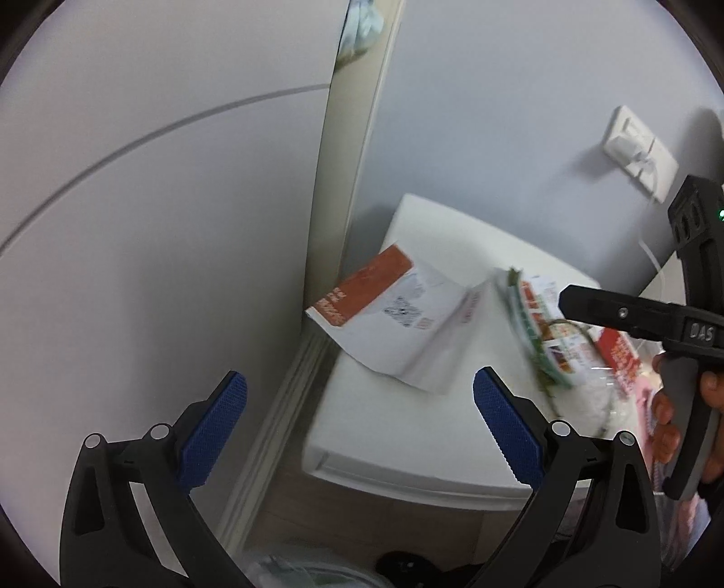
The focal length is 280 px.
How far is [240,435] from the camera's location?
0.386 metres

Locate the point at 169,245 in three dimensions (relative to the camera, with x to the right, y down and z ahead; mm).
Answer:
(-111, -28, 133)

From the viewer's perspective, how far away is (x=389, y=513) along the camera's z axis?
516 mm

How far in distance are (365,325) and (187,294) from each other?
0.132 m

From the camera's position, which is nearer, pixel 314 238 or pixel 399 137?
pixel 399 137

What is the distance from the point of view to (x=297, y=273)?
1.434ft

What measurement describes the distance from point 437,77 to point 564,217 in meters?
0.291

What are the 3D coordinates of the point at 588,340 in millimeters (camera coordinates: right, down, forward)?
(277, 56, 256)

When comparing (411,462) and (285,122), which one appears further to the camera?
(285,122)

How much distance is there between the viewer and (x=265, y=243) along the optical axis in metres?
0.274

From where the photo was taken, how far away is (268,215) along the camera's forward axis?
255 mm

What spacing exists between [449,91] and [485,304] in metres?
0.280

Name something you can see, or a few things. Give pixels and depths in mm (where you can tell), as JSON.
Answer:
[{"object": "white cabinet wall", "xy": [159, 181], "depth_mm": 106}, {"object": "orange-and-white flat packet", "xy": [389, 312], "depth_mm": 224}, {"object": "green-and-white food wrapper", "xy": [538, 334], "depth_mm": 243}, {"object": "white cable", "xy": [654, 182]}]

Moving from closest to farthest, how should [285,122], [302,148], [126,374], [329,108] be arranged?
[126,374] < [285,122] < [302,148] < [329,108]

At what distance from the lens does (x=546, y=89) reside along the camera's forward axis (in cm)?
23.4

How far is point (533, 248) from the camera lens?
0.367 m

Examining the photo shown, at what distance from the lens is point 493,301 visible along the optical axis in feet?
0.864

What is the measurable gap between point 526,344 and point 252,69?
318 mm
